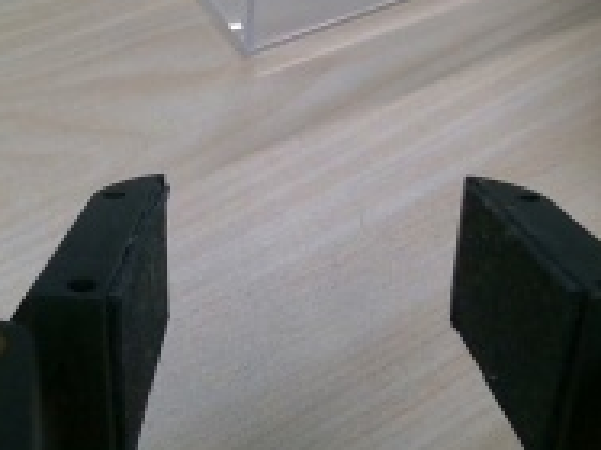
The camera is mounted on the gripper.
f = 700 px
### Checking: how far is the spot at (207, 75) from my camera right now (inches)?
about 7 inches

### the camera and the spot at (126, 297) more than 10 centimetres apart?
no

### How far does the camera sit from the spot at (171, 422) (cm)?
about 14 centimetres

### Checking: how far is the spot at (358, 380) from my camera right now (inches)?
about 6 inches

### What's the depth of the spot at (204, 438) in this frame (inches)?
about 5 inches

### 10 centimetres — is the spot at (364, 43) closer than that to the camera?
no

